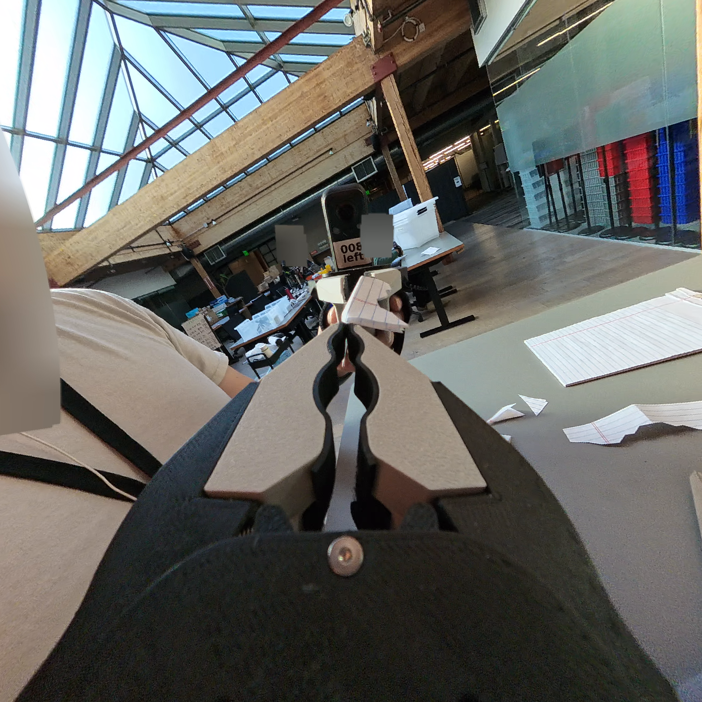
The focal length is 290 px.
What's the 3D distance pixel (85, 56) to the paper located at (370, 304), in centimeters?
794 cm.
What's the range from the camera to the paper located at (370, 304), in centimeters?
17 cm.
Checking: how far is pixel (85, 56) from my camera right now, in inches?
189 in.
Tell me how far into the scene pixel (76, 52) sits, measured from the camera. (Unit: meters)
4.74 m.
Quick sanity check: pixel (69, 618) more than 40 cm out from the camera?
Nope.
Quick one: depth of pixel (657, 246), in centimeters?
260 cm.
